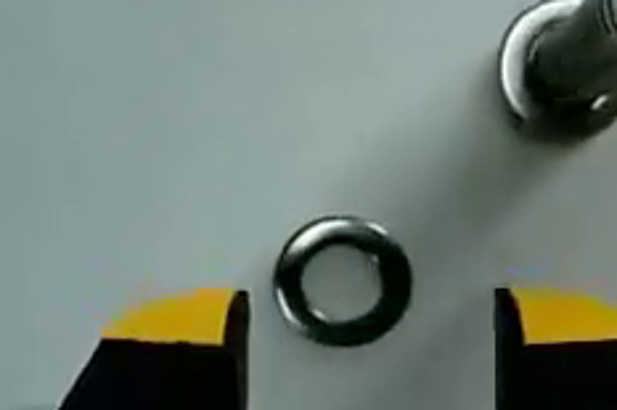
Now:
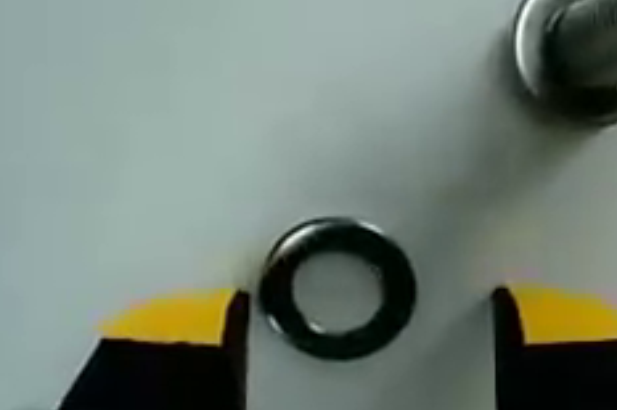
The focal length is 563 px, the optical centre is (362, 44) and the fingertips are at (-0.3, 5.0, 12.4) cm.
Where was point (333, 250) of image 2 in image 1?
[339, 245]
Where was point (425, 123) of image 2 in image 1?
[425, 135]
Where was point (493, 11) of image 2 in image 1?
[488, 36]
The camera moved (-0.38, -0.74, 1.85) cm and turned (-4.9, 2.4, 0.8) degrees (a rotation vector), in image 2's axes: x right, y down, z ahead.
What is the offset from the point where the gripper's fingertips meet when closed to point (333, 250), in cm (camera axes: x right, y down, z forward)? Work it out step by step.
In image 1: (339, 245)
Lens distortion: small
Corrected for the turn = (339, 245) rotated by (4.9, -2.4, -0.8) degrees = (319, 193)
Parallax in y = 193 - 250 = -57 px
Pixels from centre = 193 - 44 = 149 px
Depth = (focal length · move down - pixels from centre · move ahead) / parallax = (563 · (-0.74) - 149 · 1.85) / (-57) = (-416.62 - 275.65) / (-57) = -692.27 / (-57) = 12.1 cm
Right of the camera ≈ -0.7 cm
Down from the camera ≈ 4.7 cm
From the fingertips = (right, down, depth) - fingertips = (-0.7, 4.7, 12.1) - (-0.3, 5.0, 12.4) = (-0.4, -0.3, -0.3) cm
Between the fingers? yes
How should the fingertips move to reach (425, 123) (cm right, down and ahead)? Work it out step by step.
In image 1: (425, 135)
Lens distortion: small
Corrected for the turn = (425, 135) rotated by (4.9, -2.4, -0.8) degrees = (402, 85)
Parallax in y = 85 - 123 = -38 px
Pixels from centre = 85 - 44 = 41 px
Depth = (focal length · move down - pixels from centre · move ahead) / parallax = (563 · (-0.74) - 41 · 1.85) / (-38) = (-416.62 - 75.85) / (-38) = -492.47 / (-38) = 13.0 cm
Right of the camera = (x - centre x) · depth / focal length = (425 - 362) · 13.0 / 563 = 1.5 cm
Down from the camera = (y - centre y) · depth / focal length = (123 - 44) · 13.0 / 563 = 1.8 cm
From the fingertips = (right, down, depth) - fingertips = (1.5, 1.8, 13.0) - (-0.3, 5.0, 12.4) = (1.8, -3.2, 0.6) cm
Between the fingers? no
